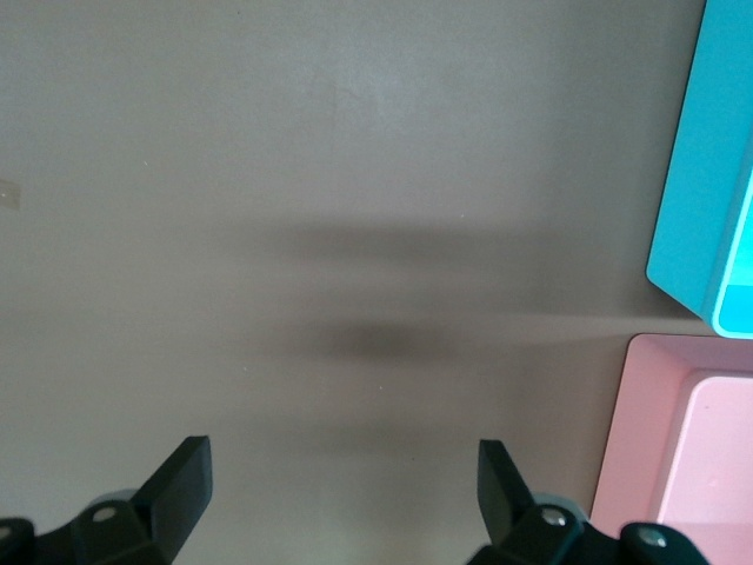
Locate the blue bin and estimate the distance from the camera (centimeters).
(707, 188), 31.1 centimetres

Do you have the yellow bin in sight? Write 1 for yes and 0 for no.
0

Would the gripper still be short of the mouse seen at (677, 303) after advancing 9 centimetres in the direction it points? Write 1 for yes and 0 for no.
The camera can't see the mouse from here.

